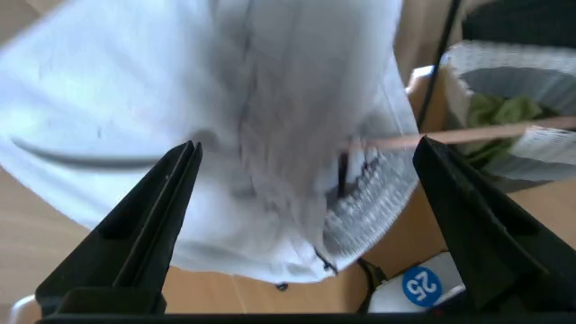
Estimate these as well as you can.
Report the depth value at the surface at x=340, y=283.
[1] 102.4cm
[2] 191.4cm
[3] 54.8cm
[1]
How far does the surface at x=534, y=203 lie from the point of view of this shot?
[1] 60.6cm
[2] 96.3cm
[2]
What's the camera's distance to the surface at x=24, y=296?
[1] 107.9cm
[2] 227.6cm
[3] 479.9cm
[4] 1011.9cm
[1]
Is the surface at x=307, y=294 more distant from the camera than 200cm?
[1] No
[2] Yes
[1]
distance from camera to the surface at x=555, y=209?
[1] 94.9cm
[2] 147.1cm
[1]
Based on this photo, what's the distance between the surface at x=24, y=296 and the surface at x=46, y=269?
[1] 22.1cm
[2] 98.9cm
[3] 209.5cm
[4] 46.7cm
[1]
